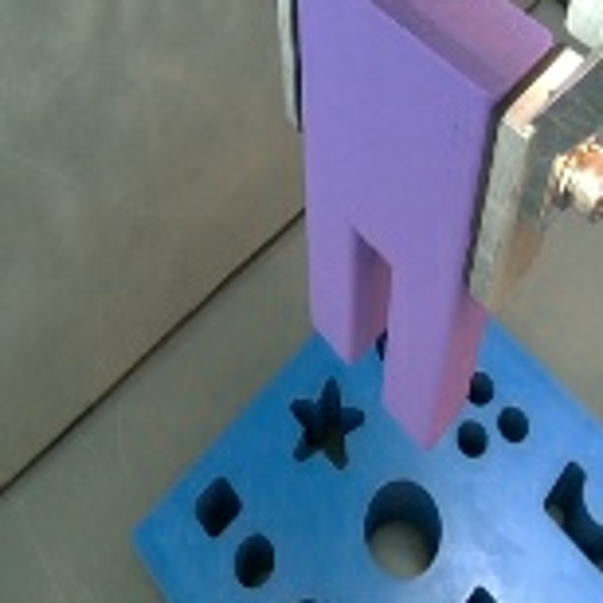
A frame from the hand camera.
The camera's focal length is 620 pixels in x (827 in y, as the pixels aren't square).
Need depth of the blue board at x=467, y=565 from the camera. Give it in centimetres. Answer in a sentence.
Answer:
From the lens, the blue board at x=467, y=565 is about 32.2 centimeters away.
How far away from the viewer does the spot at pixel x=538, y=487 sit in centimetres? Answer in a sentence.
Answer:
The spot at pixel x=538, y=487 lies at roughly 33.6 centimeters from the camera.
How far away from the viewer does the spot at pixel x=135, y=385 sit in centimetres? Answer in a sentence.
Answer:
From the lens, the spot at pixel x=135, y=385 is about 45.1 centimeters away.
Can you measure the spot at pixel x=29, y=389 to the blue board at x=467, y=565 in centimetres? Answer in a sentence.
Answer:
A straight line from the spot at pixel x=29, y=389 to the blue board at x=467, y=565 would be 29.2 centimeters long.
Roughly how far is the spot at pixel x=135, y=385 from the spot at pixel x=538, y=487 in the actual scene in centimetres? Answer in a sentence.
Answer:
The actual distance between the spot at pixel x=135, y=385 and the spot at pixel x=538, y=487 is close to 27.9 centimeters.
